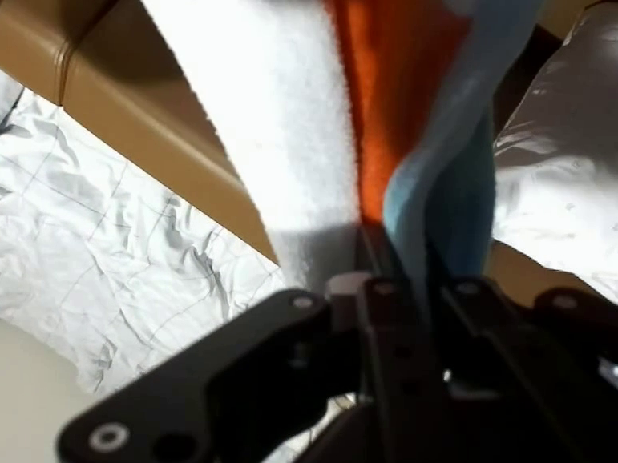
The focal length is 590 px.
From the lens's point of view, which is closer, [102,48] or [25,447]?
[102,48]

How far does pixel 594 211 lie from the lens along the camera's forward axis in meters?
0.61

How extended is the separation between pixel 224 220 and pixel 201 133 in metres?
0.15

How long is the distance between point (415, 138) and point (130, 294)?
4.817 feet

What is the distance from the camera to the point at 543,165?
2.030ft

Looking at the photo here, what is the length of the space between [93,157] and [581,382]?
4.101 feet

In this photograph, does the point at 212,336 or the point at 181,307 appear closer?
the point at 212,336

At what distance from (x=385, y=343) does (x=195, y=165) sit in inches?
27.73

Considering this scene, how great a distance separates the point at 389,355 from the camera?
0.10 m

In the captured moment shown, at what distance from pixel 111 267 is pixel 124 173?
312 millimetres

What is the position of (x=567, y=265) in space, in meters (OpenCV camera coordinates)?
(0.291, 0.038, 0.675)

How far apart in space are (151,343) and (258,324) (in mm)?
1637

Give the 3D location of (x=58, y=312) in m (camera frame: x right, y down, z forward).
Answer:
(-0.770, 0.249, 1.791)

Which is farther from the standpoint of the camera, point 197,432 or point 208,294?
point 208,294

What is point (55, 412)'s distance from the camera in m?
2.02

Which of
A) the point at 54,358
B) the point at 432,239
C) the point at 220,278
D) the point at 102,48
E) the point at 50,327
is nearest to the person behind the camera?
the point at 432,239

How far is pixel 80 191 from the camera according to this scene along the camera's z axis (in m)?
1.29

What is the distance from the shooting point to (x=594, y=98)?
653mm

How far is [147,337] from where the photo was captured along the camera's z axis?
1.65m

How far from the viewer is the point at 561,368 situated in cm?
9.7

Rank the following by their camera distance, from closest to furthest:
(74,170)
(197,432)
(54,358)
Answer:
(197,432) → (74,170) → (54,358)

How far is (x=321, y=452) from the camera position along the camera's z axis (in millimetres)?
87

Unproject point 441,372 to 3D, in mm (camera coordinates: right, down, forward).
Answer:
(21, 23, 97)
